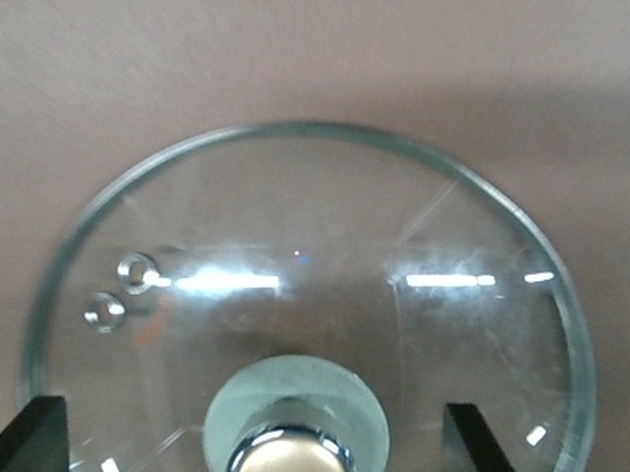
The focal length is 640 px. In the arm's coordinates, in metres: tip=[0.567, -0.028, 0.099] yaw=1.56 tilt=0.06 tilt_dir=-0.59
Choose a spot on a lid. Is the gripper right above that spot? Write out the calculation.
Lid: pixel (264, 316)
Going straight down, the gripper lands at: (280, 310)
Gap right in the image ≈ -0.007 m
Gap up in the image ≈ -0.003 m
Image right, in the arm's axes = (cos(yaw), sin(yaw)) = (cos(1.56), sin(1.56)) = (0.011, 1.000)
Image up, in the arm's axes = (-sin(yaw), cos(yaw)) = (-1.000, 0.011)
Move = gap right · image right + gap up · image up = -0.007 · (0.011, 1.000) + (-0.003) · (-1.000, 0.011) = (0.003, -0.007) m
Goal = tip + move = (0.567, -0.028) + (0.003, -0.007) = (0.570, -0.035) m
Distance to move = √(0.003² + (-0.007)²) = 0.008 m
Lined up (within 0.02 m)? 0.008 < 0.02, so yes
